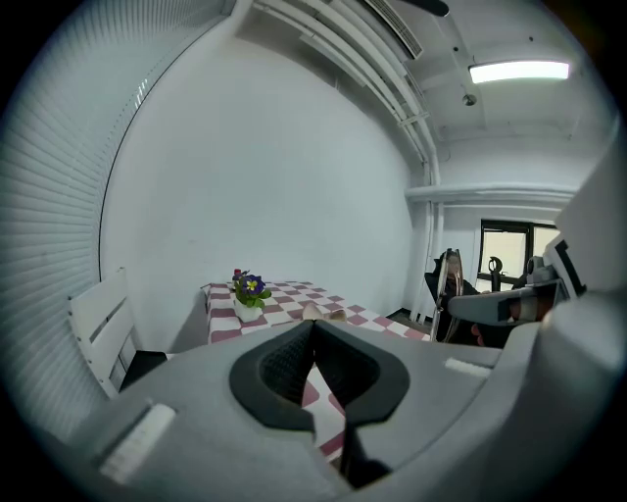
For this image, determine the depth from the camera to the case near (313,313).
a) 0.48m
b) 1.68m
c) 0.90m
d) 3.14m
a

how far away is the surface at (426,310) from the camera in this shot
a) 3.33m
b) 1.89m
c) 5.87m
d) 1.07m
b

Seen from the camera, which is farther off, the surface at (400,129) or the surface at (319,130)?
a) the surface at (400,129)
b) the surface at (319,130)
a

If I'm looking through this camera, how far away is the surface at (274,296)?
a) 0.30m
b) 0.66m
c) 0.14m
b

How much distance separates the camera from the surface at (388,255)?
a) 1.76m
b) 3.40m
a

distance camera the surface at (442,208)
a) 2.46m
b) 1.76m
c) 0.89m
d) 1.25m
b

